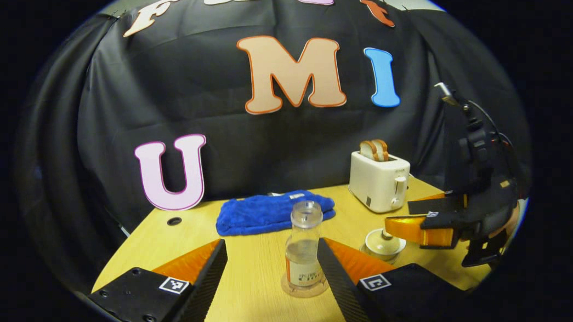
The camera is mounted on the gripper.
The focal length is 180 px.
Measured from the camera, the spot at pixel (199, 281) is 6.6 cm away.
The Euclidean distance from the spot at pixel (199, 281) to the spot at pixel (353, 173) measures 56.4 cm.
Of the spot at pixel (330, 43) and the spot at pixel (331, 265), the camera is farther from the spot at pixel (330, 43).
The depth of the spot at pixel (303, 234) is 17.8 cm.
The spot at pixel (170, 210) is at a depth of 51.2 cm.
